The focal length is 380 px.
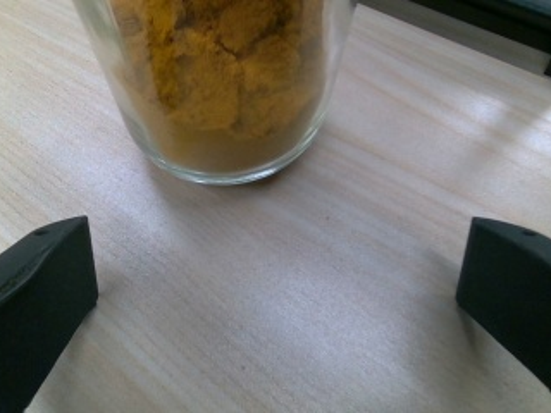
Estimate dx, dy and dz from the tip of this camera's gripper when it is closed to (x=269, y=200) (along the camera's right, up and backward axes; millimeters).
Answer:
(-1, 9, -44)

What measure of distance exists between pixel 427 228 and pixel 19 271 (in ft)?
0.463

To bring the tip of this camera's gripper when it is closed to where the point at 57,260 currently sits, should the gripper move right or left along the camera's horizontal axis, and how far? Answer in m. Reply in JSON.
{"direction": "left", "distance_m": 0.047}

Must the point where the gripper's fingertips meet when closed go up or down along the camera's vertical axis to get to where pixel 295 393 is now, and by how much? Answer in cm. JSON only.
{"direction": "down", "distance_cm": 5.5}

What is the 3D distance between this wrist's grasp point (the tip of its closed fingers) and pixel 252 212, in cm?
4.2

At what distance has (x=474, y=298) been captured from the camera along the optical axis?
4.04 inches

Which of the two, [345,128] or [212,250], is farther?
[345,128]

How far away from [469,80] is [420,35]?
38mm

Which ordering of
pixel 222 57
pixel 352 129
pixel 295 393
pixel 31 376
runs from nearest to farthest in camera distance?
pixel 31 376 → pixel 222 57 → pixel 295 393 → pixel 352 129

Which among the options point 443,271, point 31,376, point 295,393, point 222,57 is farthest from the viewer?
point 443,271

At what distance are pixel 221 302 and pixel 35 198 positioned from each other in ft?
0.297

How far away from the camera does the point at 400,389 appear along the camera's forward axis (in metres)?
0.127

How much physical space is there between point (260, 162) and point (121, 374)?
8.9 cm

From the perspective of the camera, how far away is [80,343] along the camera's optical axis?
12.3 centimetres

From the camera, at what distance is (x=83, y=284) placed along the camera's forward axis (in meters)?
0.092

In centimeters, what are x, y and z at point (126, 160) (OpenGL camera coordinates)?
(-6.6, 2.0, -16.1)

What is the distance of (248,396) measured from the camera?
4.77 inches

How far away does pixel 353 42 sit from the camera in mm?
206

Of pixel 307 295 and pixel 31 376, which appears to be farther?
pixel 307 295

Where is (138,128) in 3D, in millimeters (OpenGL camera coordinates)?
(-50, 29, -132)

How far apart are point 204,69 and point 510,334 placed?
10.1cm

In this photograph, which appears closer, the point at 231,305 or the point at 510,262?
the point at 510,262

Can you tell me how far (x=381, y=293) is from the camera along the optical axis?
0.466 ft

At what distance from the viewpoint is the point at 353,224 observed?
0.154m

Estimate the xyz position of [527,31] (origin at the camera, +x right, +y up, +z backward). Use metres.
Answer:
(0.129, 0.090, -0.203)

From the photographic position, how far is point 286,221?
15.3cm

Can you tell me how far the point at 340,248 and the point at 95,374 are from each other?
98 millimetres
